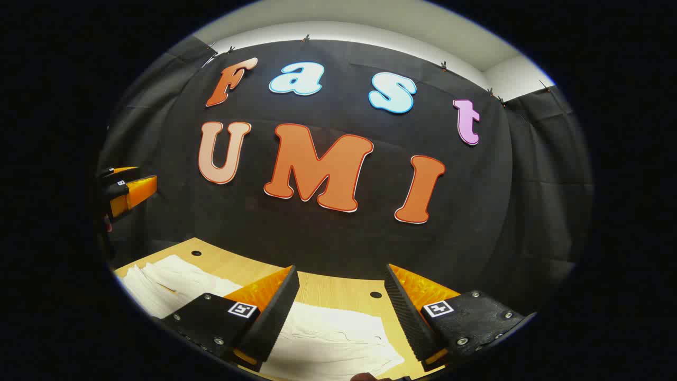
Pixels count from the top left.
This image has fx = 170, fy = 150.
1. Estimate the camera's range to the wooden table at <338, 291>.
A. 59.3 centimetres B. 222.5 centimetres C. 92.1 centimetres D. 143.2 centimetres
A. 59.3 centimetres
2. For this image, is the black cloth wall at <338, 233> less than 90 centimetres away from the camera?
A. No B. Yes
B. Yes
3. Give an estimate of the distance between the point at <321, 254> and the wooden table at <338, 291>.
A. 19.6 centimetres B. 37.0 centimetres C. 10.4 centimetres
A. 19.6 centimetres
